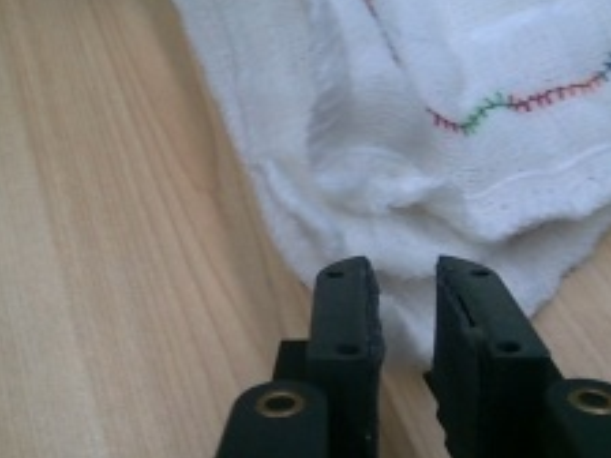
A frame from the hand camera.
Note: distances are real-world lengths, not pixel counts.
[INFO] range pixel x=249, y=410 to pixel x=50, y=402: 7.7 cm
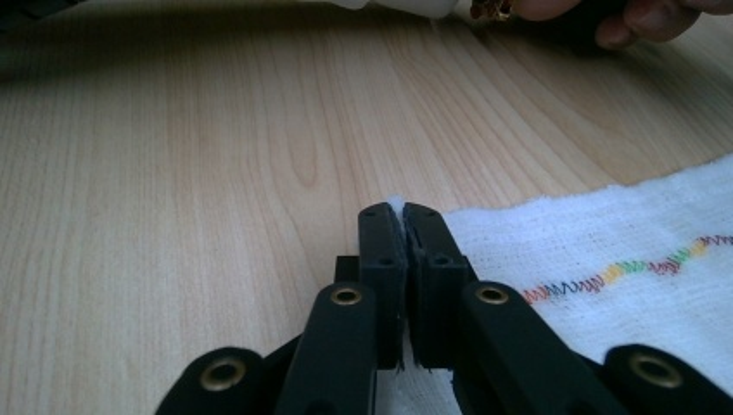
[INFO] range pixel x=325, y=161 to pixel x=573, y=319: 9.4 cm
